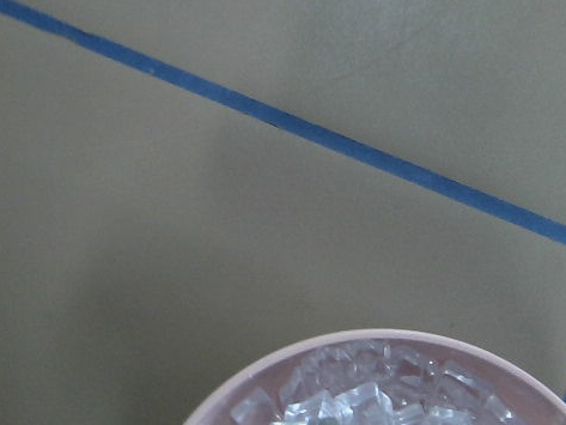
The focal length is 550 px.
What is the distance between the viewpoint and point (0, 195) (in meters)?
0.318

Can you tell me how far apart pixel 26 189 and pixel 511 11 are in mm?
302

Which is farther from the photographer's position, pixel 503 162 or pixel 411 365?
pixel 503 162

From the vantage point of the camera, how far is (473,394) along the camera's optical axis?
268 mm

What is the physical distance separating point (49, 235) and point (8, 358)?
7.4 centimetres

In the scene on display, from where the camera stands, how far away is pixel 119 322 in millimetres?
317

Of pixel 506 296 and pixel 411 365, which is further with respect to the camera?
pixel 506 296

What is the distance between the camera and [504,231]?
32.0 cm

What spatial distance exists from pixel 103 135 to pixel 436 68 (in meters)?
0.198

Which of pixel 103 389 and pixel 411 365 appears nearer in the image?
pixel 411 365

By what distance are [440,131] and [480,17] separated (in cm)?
7.1

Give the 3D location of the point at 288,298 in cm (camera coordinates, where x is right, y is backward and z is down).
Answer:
(0.3, -31.8, 4.9)

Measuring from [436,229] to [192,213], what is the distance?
0.458ft

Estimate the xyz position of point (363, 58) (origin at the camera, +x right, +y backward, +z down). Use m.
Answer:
(0.047, -0.321, -0.090)

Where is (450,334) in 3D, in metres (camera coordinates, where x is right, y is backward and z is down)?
(0.094, -0.319, 0.068)

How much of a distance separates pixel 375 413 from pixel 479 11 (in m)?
0.230

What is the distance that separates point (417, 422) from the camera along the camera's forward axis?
26.5 centimetres

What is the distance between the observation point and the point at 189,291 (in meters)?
0.318

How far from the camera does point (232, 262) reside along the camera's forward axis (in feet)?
1.044

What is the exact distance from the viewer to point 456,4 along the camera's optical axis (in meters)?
0.322

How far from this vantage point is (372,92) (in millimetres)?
321
